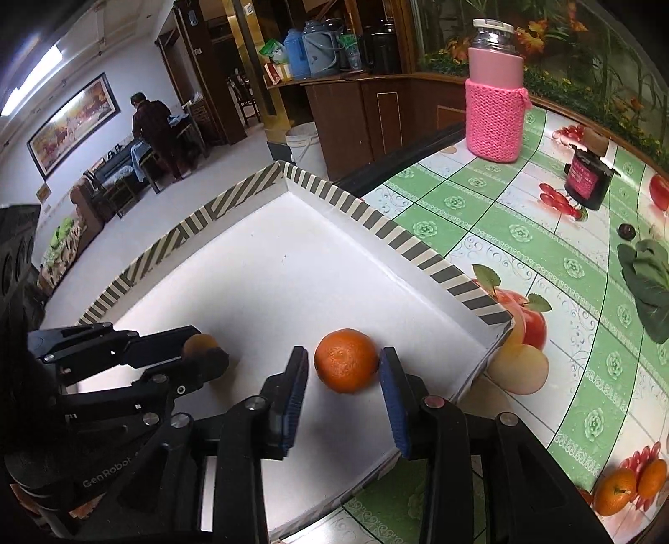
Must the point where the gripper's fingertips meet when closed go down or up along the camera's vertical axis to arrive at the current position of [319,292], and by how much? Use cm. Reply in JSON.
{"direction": "up", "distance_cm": 3.4}

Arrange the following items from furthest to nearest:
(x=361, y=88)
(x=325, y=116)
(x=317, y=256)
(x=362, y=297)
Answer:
(x=325, y=116)
(x=361, y=88)
(x=317, y=256)
(x=362, y=297)

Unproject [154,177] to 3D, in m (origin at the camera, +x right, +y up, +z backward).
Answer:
(-2.597, 1.538, -2.619)

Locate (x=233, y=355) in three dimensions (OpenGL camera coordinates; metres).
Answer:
(-0.070, -0.044, -0.154)

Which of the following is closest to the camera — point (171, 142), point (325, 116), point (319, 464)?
point (319, 464)

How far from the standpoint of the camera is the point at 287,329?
6.27 inches

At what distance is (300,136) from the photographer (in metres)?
1.534

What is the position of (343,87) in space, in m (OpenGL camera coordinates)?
(0.010, 1.008, -1.003)

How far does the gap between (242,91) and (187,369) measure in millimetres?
4592

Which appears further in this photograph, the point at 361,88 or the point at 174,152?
the point at 174,152

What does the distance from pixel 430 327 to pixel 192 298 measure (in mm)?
179

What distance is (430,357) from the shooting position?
136mm

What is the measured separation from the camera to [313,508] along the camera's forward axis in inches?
3.71

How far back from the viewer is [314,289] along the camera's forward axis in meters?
0.173

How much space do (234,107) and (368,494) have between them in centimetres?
395.9

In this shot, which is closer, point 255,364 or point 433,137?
point 255,364

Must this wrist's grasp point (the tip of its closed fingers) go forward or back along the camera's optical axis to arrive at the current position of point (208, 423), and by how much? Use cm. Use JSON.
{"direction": "back", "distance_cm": 6.0}

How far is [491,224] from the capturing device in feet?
0.633

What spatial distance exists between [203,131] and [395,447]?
4.195 m

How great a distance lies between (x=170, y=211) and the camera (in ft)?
6.799

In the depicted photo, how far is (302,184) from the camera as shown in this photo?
0.675 ft

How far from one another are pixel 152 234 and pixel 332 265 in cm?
248.8

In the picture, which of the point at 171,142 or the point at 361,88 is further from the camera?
the point at 171,142

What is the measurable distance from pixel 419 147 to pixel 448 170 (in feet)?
0.186

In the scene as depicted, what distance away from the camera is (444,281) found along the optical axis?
5.37 inches

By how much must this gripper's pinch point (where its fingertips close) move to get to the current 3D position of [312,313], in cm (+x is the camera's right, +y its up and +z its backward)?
(-1.9, 2.1, -3.4)

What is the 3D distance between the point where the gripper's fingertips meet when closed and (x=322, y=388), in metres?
0.023
